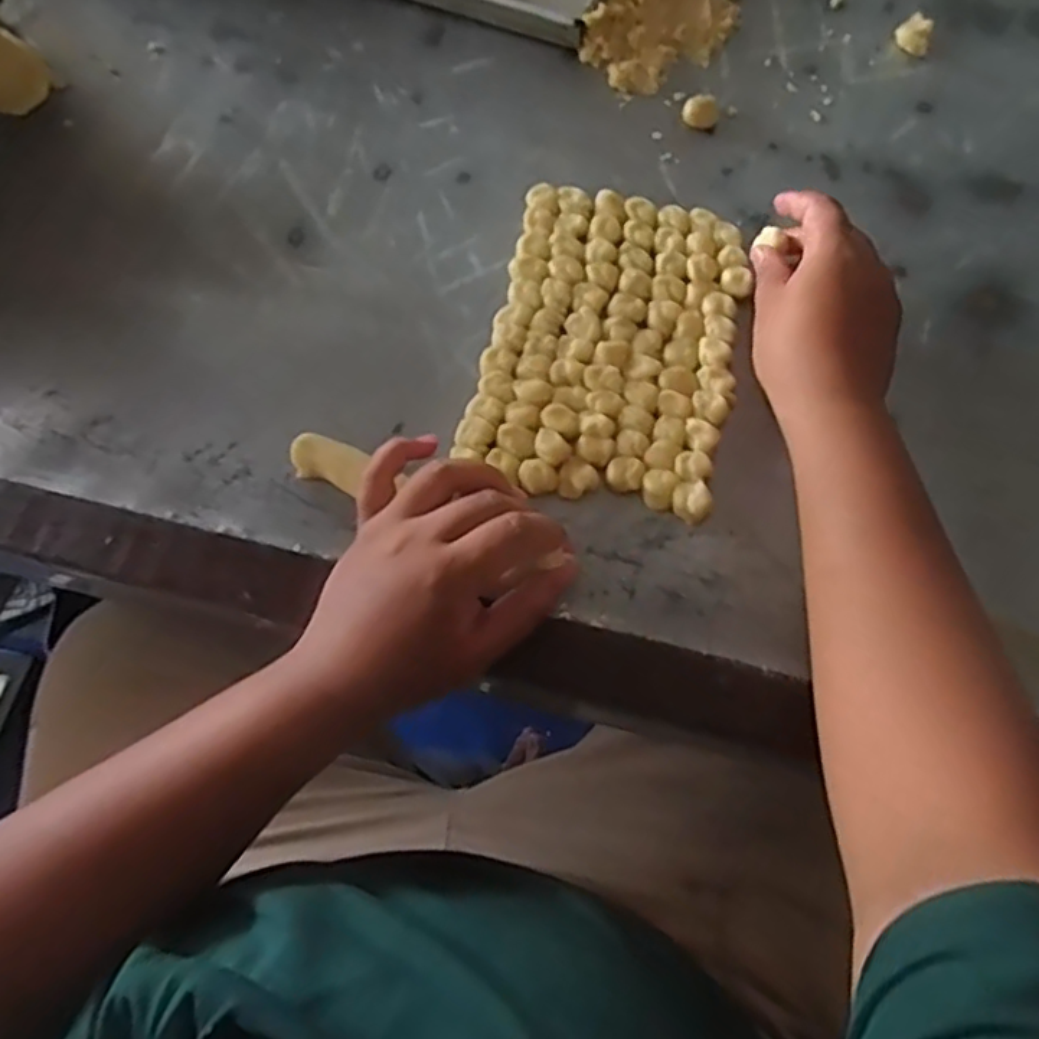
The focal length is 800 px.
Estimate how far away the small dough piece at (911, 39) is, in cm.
57.4
